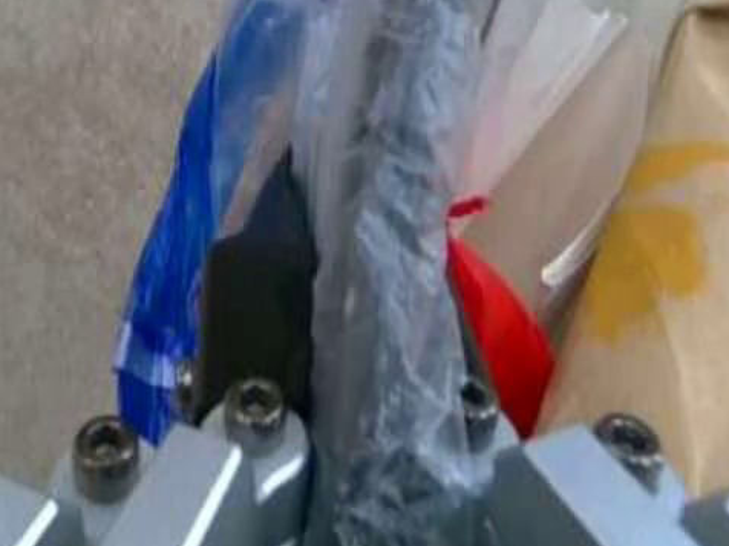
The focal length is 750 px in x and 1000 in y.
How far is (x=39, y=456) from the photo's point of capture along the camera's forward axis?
43.8 centimetres

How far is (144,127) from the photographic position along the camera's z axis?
553mm

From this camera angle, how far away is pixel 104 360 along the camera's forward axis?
0.483 m

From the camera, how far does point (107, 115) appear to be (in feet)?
1.767

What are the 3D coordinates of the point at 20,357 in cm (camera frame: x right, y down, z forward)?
(-21.8, 4.1, 45.1)

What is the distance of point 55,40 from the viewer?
0.534m

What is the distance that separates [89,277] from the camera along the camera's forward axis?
0.494 metres

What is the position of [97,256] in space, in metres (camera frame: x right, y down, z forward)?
(-0.186, -0.009, 0.501)

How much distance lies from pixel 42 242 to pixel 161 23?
186 millimetres

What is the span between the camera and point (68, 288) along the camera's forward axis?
483 millimetres

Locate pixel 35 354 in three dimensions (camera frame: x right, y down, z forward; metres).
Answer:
(-0.210, 0.040, 0.457)

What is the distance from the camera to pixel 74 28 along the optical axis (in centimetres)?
54.6

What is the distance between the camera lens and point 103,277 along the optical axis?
499 mm
